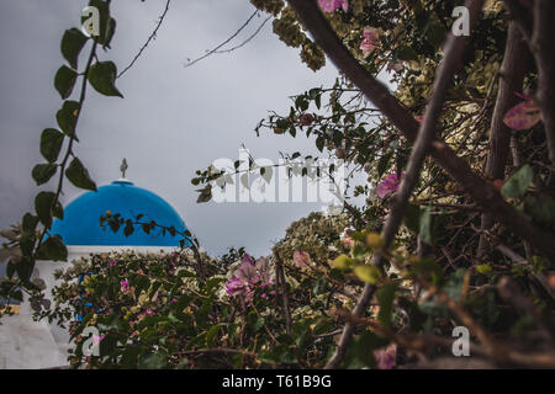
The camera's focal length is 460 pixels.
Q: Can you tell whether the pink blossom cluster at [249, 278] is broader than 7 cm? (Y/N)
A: Y
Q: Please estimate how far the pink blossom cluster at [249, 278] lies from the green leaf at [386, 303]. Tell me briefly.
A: It comes to 63.8 cm.
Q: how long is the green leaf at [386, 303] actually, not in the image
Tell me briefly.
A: Looks like 6.2 cm.
